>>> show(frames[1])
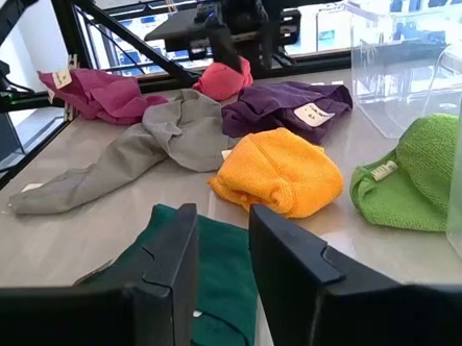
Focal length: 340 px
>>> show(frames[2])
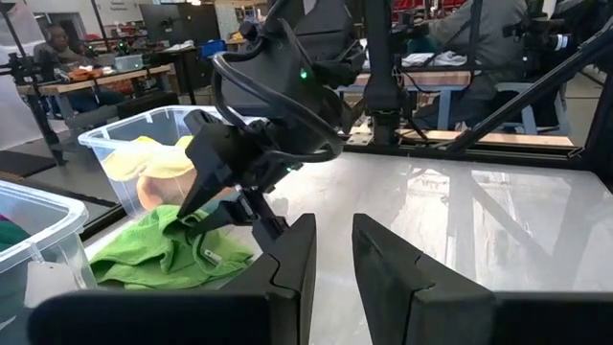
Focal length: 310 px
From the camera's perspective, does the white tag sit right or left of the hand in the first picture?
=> right
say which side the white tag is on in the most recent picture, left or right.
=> left
